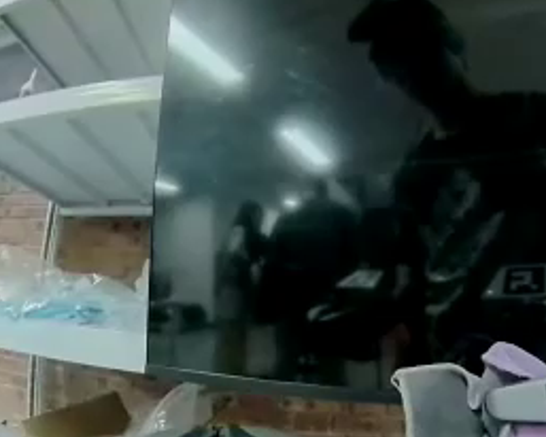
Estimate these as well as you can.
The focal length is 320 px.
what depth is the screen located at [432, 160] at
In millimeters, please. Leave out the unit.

335

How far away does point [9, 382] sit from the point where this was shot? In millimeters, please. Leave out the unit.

923

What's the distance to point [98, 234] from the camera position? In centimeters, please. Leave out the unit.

113.1

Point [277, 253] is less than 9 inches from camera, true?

no

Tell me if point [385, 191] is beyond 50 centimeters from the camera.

no

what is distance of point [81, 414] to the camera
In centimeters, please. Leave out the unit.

51.9

